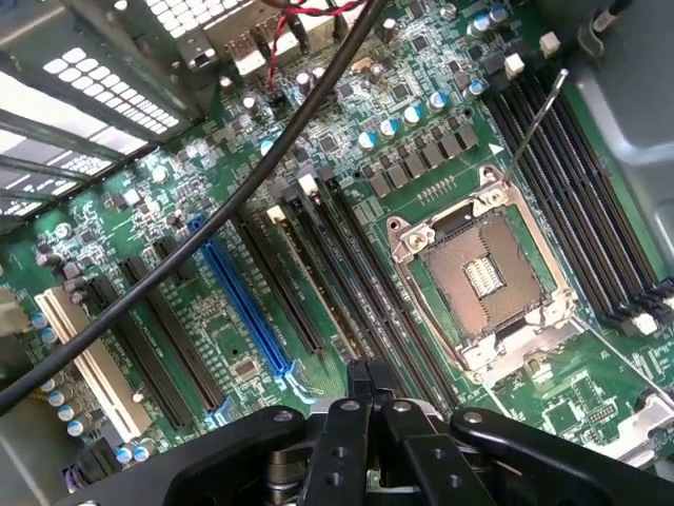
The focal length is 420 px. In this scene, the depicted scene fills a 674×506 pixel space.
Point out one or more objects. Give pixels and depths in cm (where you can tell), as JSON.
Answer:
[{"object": "black cable", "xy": [242, 200]}, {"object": "empty processor socket", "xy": [479, 269], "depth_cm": 22.0}]

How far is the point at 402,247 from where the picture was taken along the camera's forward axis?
0.22 m

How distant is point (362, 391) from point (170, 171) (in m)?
0.15

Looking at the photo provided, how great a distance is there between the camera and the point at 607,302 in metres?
0.22

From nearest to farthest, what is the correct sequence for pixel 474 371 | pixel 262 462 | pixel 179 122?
pixel 262 462, pixel 179 122, pixel 474 371

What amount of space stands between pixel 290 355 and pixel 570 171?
0.18 meters

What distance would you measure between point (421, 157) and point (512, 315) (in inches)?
3.81

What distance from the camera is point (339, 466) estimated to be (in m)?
0.08

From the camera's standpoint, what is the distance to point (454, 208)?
0.21 metres

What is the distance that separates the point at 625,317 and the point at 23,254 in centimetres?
31.3

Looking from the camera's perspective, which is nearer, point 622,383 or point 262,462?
point 262,462

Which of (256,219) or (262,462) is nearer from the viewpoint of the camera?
(262,462)

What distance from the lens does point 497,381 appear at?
0.21m

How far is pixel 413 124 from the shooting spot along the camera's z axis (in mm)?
213

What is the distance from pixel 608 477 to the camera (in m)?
0.08

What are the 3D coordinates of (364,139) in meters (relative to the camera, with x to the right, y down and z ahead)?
(0.014, -0.059, 0.207)

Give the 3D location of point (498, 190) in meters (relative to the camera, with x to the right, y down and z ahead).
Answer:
(0.083, -0.035, 0.212)

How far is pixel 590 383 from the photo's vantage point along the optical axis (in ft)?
0.74
